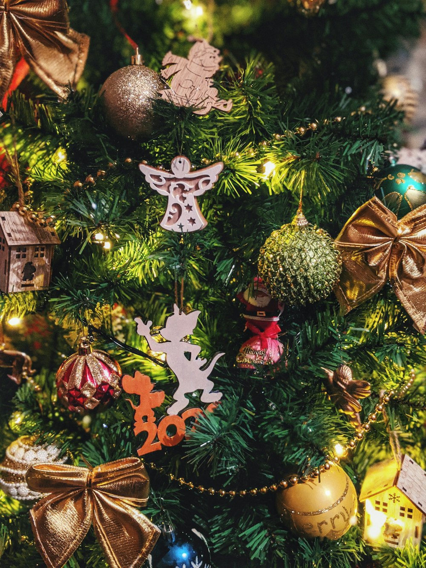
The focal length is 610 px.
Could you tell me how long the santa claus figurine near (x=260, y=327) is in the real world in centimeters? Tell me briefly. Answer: I'd guess 7.9 cm.
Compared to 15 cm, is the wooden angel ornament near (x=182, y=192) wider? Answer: No.
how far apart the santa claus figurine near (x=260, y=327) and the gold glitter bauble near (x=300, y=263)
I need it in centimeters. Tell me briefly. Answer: That's roughly 10.0 cm.
